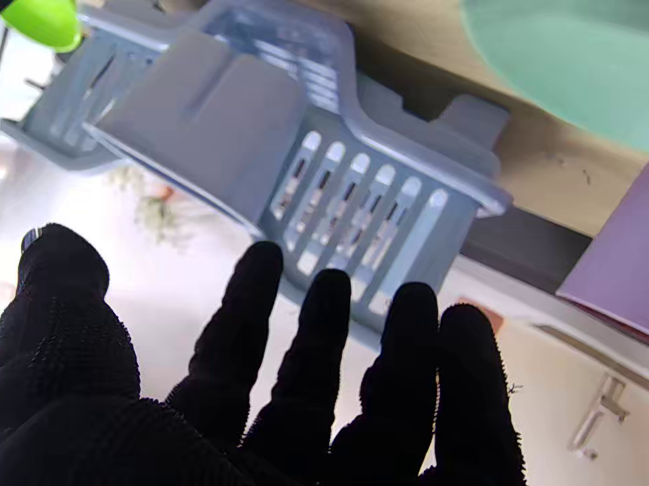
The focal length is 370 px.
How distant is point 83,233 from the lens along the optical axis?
94.0cm

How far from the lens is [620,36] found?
0.569 feet

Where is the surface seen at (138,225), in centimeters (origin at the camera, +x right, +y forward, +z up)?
(-48.1, 90.4, 4.7)

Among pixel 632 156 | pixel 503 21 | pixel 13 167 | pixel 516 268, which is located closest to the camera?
pixel 503 21

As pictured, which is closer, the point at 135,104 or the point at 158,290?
the point at 135,104

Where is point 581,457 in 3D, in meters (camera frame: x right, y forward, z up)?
(0.320, 0.503, -0.271)

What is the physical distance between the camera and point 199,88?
23.5 centimetres

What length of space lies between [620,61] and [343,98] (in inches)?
5.70

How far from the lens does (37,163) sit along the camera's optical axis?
1000 mm

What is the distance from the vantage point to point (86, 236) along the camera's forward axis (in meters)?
0.938

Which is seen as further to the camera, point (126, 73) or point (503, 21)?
point (126, 73)

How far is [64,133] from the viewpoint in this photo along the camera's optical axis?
30.8cm

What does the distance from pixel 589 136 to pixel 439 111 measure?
4.36 inches

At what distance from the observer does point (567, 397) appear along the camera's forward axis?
522 millimetres

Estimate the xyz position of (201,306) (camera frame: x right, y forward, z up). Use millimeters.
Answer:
(-277, 801, -143)

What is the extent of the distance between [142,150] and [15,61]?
64.05 inches

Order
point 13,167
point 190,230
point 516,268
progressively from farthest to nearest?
point 13,167 > point 190,230 > point 516,268

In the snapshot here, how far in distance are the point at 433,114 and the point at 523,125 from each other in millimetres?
77

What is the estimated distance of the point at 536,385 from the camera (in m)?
0.538

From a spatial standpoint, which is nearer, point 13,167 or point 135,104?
point 135,104

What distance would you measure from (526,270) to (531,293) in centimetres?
3.3

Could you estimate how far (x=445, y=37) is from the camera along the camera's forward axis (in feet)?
0.756

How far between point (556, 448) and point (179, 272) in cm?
74.4
